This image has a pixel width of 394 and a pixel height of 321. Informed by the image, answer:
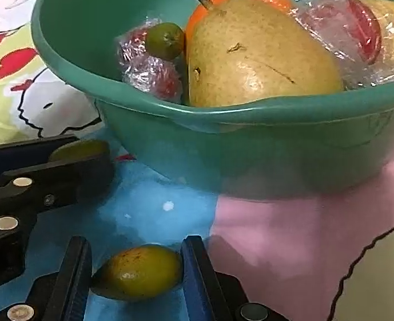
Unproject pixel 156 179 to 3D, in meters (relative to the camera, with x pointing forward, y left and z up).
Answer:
(0.163, 0.019, -0.009)

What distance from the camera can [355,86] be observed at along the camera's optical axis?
11.1cm

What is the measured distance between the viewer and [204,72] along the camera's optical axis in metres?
0.108

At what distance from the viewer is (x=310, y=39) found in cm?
10.8

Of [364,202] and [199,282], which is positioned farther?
[364,202]

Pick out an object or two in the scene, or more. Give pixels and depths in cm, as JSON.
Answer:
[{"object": "small green fruit", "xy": [166, 38], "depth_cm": 16.0}, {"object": "pear", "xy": [257, 55], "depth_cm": 9.9}, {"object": "green bowl", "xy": [299, 137], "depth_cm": 9.3}, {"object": "small yellow-green fruit", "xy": [137, 274], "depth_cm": 10.8}]

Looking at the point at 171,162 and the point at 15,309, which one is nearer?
the point at 15,309

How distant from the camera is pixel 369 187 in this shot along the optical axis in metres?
0.141

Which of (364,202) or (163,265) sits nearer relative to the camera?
(163,265)

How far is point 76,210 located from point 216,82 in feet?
0.310

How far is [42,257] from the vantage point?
0.472 ft

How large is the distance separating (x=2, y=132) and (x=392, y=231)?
226 mm

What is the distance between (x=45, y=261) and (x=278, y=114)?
0.120 m

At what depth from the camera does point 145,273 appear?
10.9 centimetres

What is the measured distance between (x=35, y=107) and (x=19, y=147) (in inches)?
3.17

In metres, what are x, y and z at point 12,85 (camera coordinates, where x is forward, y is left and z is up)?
(0.236, 0.137, 0.058)

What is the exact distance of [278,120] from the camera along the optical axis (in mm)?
80

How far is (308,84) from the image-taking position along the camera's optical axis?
0.324 feet
